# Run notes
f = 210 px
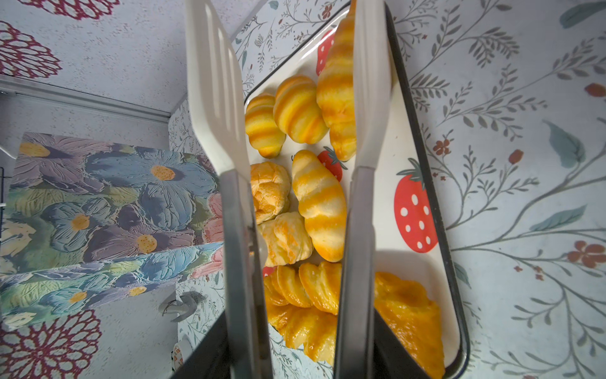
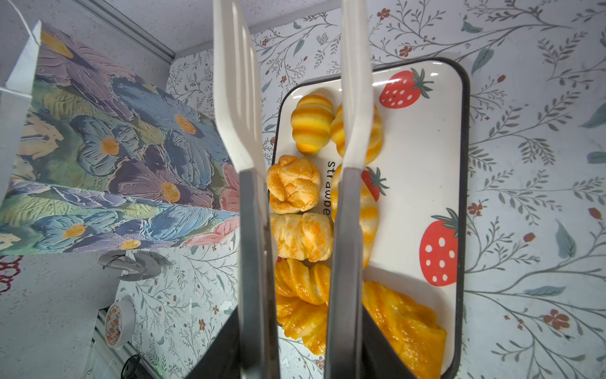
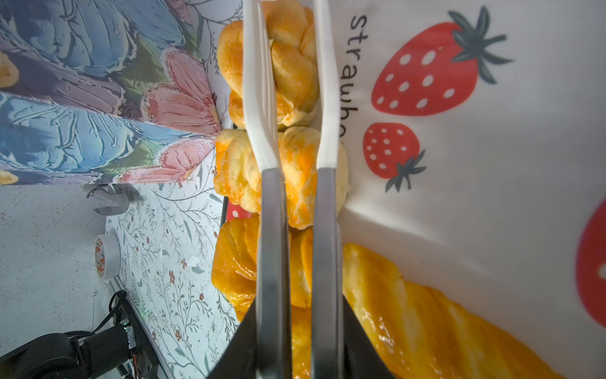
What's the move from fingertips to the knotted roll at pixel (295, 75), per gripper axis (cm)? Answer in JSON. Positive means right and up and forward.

{"right_cm": -0.1, "up_cm": 8.5, "forward_cm": 7.9}

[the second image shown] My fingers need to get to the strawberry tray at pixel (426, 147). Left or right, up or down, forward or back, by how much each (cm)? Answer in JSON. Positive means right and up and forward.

{"right_cm": 15.9, "up_cm": 0.7, "forward_cm": 19.2}

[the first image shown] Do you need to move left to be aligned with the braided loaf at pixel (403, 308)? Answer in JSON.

{"answer": false}

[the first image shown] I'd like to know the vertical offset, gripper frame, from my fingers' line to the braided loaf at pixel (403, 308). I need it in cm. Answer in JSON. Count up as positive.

{"up_cm": -6.9}

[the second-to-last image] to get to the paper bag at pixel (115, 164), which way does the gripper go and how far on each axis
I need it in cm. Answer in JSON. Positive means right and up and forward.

{"right_cm": -19.1, "up_cm": 0.6, "forward_cm": 14.5}

